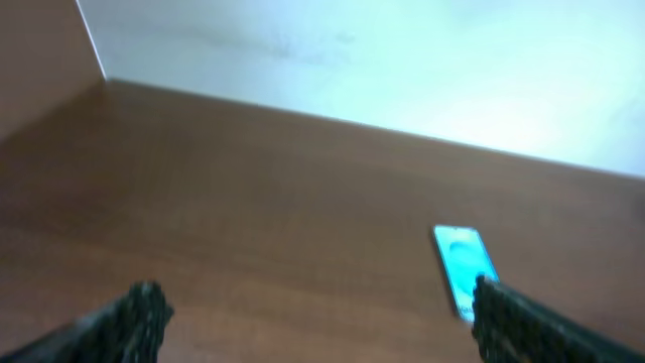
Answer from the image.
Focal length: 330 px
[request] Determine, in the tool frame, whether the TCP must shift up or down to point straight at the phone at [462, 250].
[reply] You'd move down.
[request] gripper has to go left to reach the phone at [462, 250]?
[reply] No
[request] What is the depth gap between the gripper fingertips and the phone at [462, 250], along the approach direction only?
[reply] Still 0.298m.
